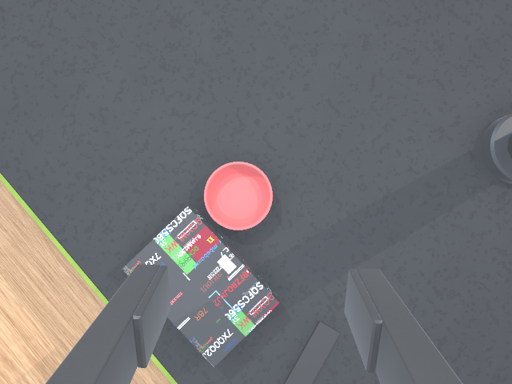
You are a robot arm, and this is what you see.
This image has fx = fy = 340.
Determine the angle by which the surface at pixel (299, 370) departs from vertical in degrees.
90

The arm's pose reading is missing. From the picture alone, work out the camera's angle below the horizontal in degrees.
87

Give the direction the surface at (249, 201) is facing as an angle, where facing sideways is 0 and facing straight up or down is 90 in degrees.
90

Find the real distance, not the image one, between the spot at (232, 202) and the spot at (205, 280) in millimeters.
98

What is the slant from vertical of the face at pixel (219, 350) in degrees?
90

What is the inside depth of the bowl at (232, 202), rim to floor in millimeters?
20

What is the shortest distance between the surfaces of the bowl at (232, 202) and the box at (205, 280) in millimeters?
10

